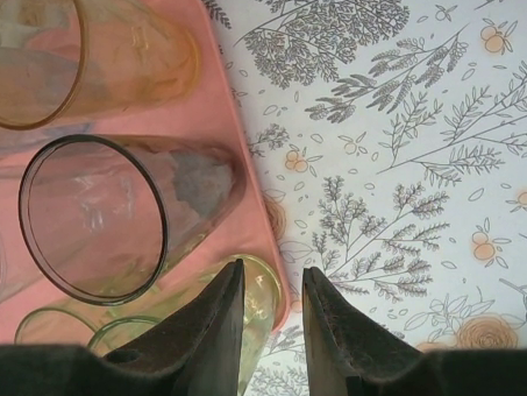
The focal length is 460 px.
How far should the hand move laterally to line up with the tray seen at (207, 115)? (in centimeters) No need to be exact. Return JSON. Count right as positive. Answer: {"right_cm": -5}
I need the approach-axis distance from the fingertips to the tray seen at (207, 115). (in centimeters) No need to be exact. Return JSON. Answer: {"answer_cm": 19}
